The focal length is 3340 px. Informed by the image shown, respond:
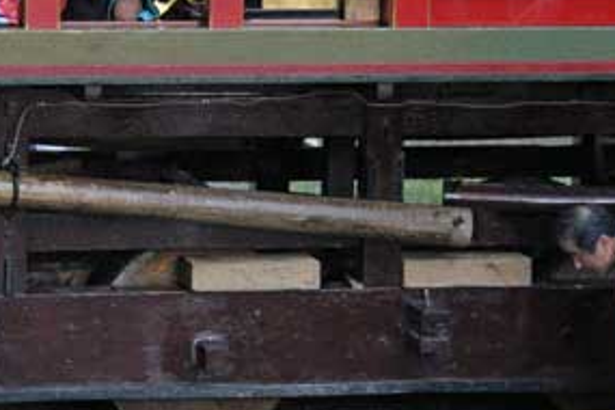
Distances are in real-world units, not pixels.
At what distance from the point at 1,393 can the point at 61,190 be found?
2.41 feet

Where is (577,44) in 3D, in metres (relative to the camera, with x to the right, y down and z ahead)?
(0.92, -0.55, 11.38)

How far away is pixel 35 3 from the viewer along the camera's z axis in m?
10.8

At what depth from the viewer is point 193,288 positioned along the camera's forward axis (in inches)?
457

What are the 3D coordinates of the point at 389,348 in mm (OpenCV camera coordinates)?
(289, 506, 11804)

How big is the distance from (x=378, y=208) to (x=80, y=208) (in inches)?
42.1

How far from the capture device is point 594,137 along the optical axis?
12.9 meters

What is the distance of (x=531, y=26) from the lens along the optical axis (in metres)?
11.4

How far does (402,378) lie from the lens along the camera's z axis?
38.8 feet

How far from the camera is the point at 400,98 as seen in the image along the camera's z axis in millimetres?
11746

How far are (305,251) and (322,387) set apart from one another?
24.2 inches

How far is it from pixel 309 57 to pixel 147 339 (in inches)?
46.3

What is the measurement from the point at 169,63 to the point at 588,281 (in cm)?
196

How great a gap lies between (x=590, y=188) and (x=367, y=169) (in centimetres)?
94

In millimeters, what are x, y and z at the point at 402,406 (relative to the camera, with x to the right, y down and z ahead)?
(367, 780, 12965)

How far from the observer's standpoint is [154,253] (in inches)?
466

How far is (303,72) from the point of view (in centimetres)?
1113

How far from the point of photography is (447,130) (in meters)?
11.9
